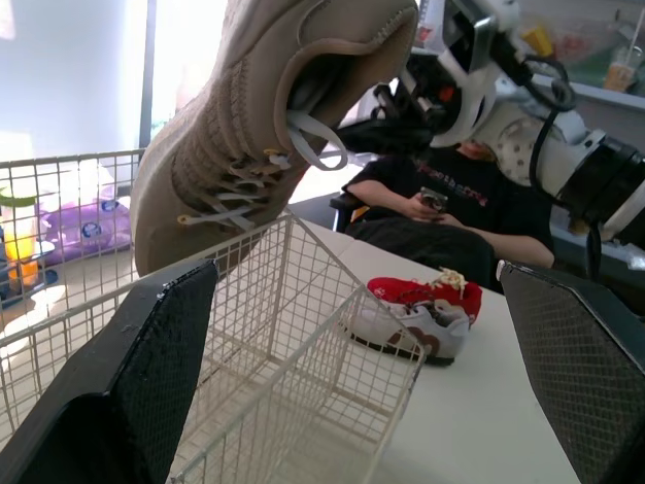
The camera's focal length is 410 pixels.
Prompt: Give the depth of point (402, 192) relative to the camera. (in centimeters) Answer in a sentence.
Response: The range from the camera to point (402, 192) is 126.5 centimetres.

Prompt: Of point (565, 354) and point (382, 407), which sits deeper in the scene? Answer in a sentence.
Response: Depth comparison of point (565, 354) and point (382, 407): the farther is point (382, 407).

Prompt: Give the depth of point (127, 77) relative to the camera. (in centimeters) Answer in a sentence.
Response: The distance between the camera and point (127, 77) comes out to 93.7 centimetres.

